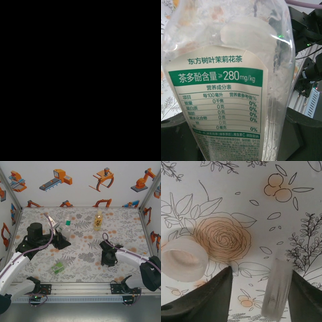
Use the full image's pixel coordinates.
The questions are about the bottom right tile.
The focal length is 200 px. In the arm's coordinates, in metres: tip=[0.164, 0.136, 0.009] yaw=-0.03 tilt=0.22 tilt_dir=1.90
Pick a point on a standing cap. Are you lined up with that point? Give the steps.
Standing cap: at (276, 288)
Going straight down, the gripper lands at: (258, 270)
Offset right in the picture ≈ 0.014 m
Offset up in the picture ≈ 0.001 m
Picture right, in the arm's axes = (cos(yaw), sin(yaw)) = (cos(-0.03), sin(-0.03)) = (1.000, -0.030)
Picture up, in the arm's axes = (-sin(yaw), cos(yaw)) = (0.030, 1.000)
Move = offset right × picture right + offset up × picture up = 0.014 × (1.000, -0.030) + 0.001 × (0.030, 1.000) = (0.014, 0.001) m
Goal = tip + move = (0.164, 0.136) + (0.014, 0.001) = (0.178, 0.137) m
Length of the move = √(0.014² + 0.001²) = 0.014 m
Lined up (within 0.02 m)? 0.014 < 0.02, so yes
